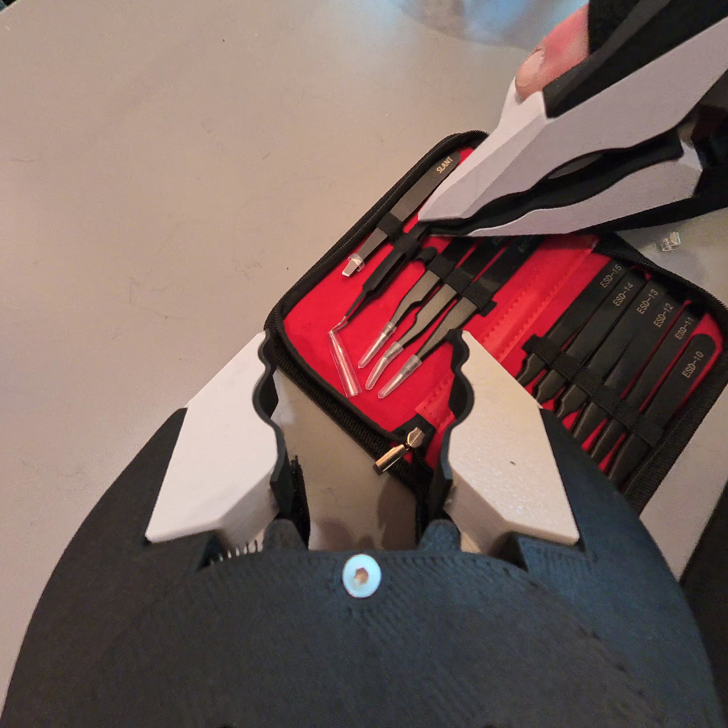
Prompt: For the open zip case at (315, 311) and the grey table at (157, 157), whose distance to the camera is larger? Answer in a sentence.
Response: For the open zip case at (315, 311) versus the grey table at (157, 157), the deeper object is the grey table.

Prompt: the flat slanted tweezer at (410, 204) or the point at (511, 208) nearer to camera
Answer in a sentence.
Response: Looking at the flat slanted tweezer at (410, 204) and the point at (511, 208), what sits nearer the lens is the point at (511, 208).

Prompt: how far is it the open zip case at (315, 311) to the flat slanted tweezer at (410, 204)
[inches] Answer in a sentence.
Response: A straight line from the open zip case at (315, 311) to the flat slanted tweezer at (410, 204) would be 3.0 in long.

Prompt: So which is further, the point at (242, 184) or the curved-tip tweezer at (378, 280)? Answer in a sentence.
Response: Seen from the camera, of the point at (242, 184) and the curved-tip tweezer at (378, 280) the further one is the point at (242, 184).

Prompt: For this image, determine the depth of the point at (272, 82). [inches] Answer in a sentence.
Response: Along the camera's viewing axis, the point at (272, 82) is 7.5 in out.

